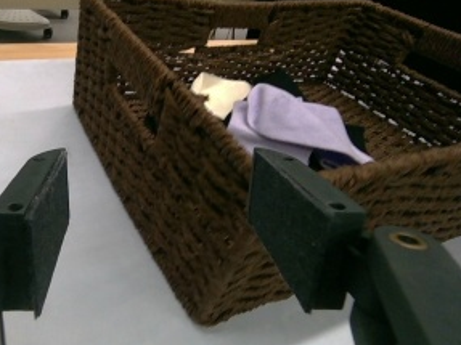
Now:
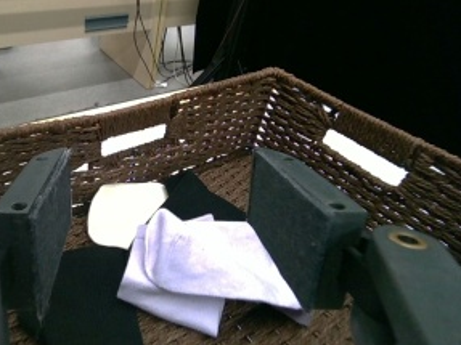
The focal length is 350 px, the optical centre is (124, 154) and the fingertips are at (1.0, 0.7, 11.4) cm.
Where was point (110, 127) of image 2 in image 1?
[220, 16]
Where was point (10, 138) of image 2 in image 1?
[148, 1]
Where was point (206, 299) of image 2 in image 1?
[297, 151]
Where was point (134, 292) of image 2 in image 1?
[239, 137]
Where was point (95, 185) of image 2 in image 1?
[197, 69]
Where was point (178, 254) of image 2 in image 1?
[279, 108]
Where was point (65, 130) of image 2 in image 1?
[188, 7]
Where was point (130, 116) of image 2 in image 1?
[239, 10]
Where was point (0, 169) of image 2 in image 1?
[134, 29]
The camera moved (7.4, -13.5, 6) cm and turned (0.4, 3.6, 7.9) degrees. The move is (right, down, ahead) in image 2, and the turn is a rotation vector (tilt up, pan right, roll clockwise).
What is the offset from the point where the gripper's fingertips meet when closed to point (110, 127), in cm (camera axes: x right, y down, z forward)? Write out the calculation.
Same point in image 1: (220, 16)
Lens distortion: small
Without the rotation = (220, 16) rotated by (-0.4, -3.6, -7.9) degrees = (177, 10)
Shift in y = 10 − 127 = -117 px
Pixels from centre = 10 − 154 = -144 px
Depth = (focal length × move down − pixels from centre × move ahead) / shift = (350 × (-13.5) − (-144) × 6) / (-117) = (-4725 − (-864)) / (-117) = -3861 / (-117) = 33.0 cm
Right of the camera = (x − centre x) × depth / focal length = (110 − 124) × 33.0 / 350 = -1.3 cm
Down from the camera = (y − centre y) × depth / focal length = (127 − 154) × 33.0 / 350 = -2.5 cm
Offset = (right, down, depth) − fingertips = (-1.3, -2.5, 33.0) − (1.0, 0.7, 11.4) = (-2.3, -3.2, 21.6) cm
Between the fingers? no
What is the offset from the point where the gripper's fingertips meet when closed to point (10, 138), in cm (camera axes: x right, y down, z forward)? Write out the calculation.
Same point in image 1: (148, 1)
Lens distortion: small
Without the rotation = (148, 1) rotated by (-0.4, -3.6, -7.9) degrees = (105, 4)
Shift in y = 4 − 138 = -134 px
Pixels from centre = 4 − 154 = -150 px
Depth = (focal length × move down − pixels from centre × move ahead) / shift = (350 × (-13.5) − (-150) × 6) / (-134) = (-4725 − (-900)) / (-134) = -3825 / (-134) = 28.5 cm
Right of the camera = (x − centre x) × depth / focal length = (10 − 124) × 28.5 / 350 = -9.3 cm
Down from the camera = (y − centre y) × depth / focal length = (138 − 154) × 28.5 / 350 = -1.3 cm
Offset = (right, down, depth) − fingertips = (-9.3, -1.3, 28.5) − (1.0, 0.7, 11.4) = (-10.3, -2.0, 17.1) cm
Between the fingers? no
